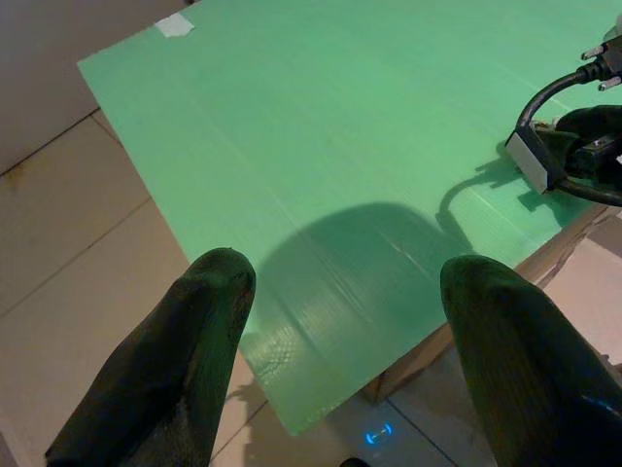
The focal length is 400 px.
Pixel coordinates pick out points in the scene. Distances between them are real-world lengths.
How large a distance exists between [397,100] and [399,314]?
7.56 inches

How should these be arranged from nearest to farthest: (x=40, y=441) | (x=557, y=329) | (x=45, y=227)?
(x=557, y=329), (x=40, y=441), (x=45, y=227)

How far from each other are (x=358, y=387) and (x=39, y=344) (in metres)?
0.808

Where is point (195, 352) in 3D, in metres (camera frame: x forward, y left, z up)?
(0.064, 0.019, -0.019)

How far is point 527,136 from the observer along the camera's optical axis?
0.852 feet

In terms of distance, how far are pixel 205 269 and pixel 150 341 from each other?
0.023 meters

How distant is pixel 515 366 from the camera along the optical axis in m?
0.067

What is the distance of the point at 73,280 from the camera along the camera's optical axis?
83.0 cm

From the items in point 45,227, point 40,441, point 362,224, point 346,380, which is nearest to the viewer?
point 346,380

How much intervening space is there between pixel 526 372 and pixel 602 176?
246mm

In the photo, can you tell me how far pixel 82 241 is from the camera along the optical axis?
0.865 m

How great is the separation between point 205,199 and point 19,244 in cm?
80.5

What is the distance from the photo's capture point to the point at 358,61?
0.374 meters

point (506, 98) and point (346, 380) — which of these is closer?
point (346, 380)

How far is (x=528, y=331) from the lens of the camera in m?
0.066

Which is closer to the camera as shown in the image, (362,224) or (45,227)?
(362,224)

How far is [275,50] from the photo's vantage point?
398 millimetres

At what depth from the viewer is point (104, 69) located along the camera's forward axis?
41.7 centimetres

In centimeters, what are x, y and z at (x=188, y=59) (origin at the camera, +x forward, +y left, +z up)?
(40.8, 13.3, 18.4)

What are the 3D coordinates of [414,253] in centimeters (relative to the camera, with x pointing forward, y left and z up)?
(27.1, -6.8, -1.2)

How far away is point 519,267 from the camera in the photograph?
26.7 centimetres

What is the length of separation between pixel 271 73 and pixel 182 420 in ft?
1.215
